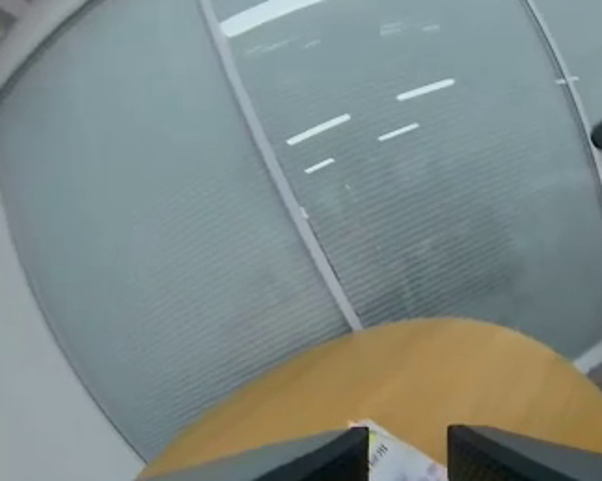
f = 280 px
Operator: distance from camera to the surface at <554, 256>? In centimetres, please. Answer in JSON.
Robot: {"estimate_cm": 75.7}
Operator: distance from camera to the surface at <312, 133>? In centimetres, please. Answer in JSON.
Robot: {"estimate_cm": 87.7}
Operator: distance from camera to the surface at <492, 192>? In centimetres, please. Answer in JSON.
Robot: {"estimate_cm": 79.5}
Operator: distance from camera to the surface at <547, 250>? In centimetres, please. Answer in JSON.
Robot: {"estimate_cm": 76.3}
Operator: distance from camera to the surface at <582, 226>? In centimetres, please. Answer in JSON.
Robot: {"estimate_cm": 73.5}
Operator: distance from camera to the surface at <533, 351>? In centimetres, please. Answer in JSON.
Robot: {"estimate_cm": 27.2}
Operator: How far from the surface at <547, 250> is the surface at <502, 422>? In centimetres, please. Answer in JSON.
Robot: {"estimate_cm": 89.0}
